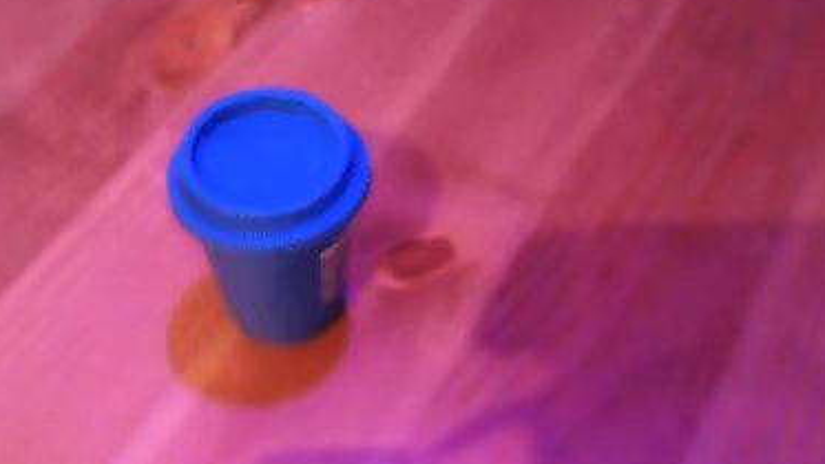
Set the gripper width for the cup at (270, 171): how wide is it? 3.2 centimeters
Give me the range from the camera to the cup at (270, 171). 17.3 centimeters
